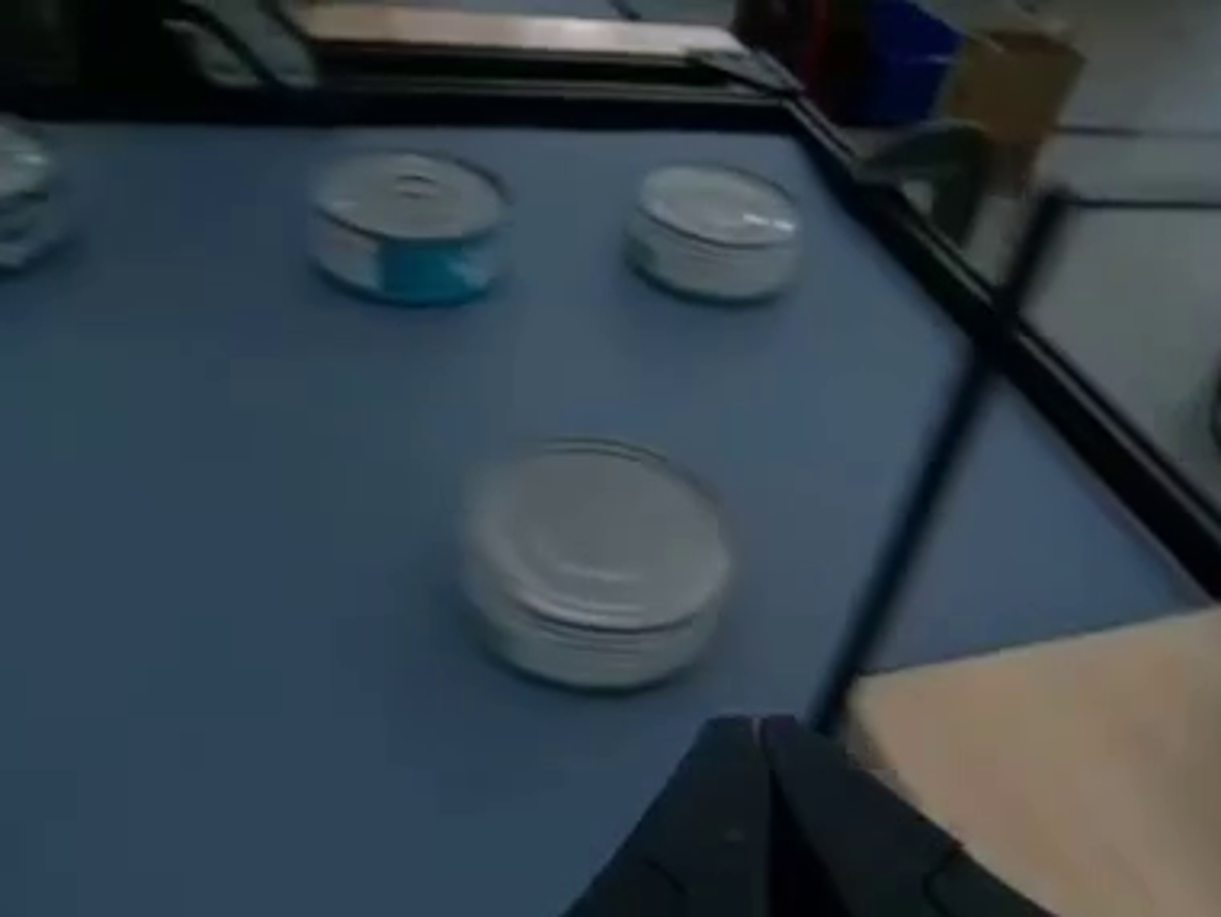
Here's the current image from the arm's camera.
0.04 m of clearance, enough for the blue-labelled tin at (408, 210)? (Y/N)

N

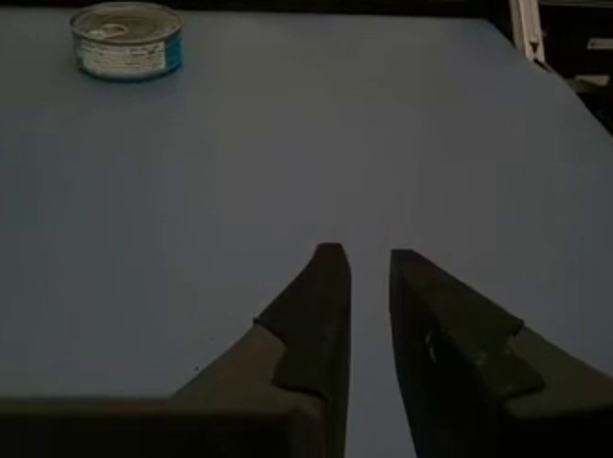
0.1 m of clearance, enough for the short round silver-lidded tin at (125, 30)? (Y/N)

Y

